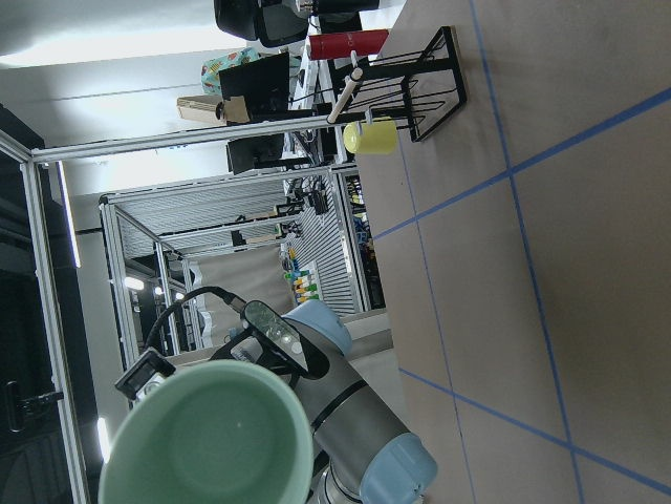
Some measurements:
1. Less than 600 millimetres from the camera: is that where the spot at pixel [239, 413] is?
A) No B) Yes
B)
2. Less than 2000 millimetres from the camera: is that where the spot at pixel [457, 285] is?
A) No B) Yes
B)
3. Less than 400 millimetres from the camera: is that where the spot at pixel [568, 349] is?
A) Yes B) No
B)
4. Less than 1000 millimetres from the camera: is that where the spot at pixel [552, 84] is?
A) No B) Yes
B)
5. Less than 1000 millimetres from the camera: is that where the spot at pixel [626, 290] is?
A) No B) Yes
B)
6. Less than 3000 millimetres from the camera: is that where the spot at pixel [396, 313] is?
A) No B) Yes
B)
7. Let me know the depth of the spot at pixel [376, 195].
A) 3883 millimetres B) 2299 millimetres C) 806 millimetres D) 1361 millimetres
D)
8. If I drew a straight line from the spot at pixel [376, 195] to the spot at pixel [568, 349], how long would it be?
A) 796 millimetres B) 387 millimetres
A)
